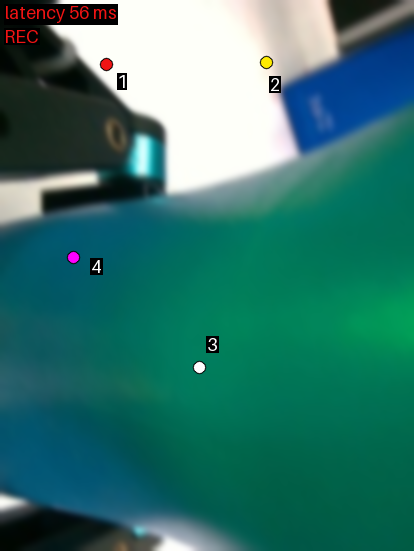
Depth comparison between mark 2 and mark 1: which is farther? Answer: mark 2
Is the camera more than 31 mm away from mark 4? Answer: yes
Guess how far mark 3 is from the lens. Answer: roughly 46 mm
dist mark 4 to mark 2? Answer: roughly 358 mm
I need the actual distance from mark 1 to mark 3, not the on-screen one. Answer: roughly 215 mm
